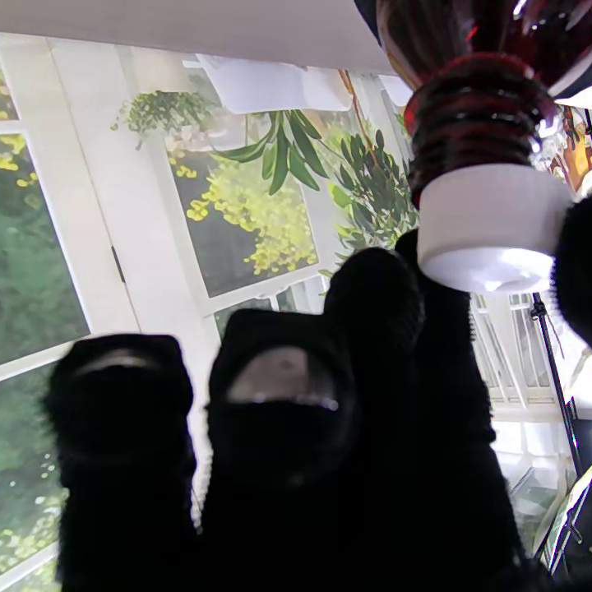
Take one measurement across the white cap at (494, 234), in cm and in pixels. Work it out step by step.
True size ≈ 2.7 cm
Opposite edges: (491, 293), (498, 164)
Apparent size = √((498 - 491)² + (293 - 164)²) = 129 px
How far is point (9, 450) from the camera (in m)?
0.38
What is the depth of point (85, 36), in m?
0.44
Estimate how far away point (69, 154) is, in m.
0.44
